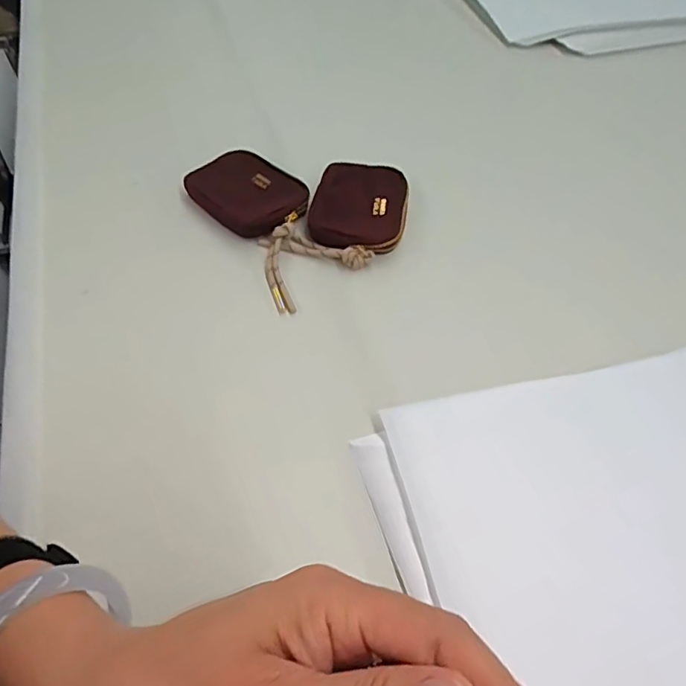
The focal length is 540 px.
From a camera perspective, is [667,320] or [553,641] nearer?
[553,641]

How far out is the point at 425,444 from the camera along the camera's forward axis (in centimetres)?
38.5

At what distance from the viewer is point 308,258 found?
47.9cm

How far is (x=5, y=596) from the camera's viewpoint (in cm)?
19.2

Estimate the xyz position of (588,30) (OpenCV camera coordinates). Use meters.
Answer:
(0.343, -0.435, 0.753)

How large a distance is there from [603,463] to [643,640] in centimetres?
11.6

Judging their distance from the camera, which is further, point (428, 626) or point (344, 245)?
point (344, 245)

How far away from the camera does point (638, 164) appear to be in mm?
743

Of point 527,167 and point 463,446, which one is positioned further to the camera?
point 527,167

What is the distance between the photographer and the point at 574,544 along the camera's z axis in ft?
1.274

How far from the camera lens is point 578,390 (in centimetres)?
40.3

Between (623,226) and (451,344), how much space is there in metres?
0.383

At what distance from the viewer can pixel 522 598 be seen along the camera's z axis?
374mm

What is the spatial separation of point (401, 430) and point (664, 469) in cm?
19.7

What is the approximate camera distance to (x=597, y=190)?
761 mm

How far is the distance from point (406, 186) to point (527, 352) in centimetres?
22.6

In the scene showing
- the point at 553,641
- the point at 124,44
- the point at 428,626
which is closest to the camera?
the point at 428,626

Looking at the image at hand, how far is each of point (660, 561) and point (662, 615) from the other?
0.035m

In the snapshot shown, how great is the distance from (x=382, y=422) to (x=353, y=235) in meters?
0.180

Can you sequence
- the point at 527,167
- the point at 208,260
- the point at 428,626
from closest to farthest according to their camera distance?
1. the point at 428,626
2. the point at 208,260
3. the point at 527,167

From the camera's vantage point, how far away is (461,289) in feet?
1.807

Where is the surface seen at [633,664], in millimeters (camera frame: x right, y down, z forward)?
(190, 210, 352)

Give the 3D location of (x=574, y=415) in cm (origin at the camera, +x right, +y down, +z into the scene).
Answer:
(17.1, 5.4, 40.1)
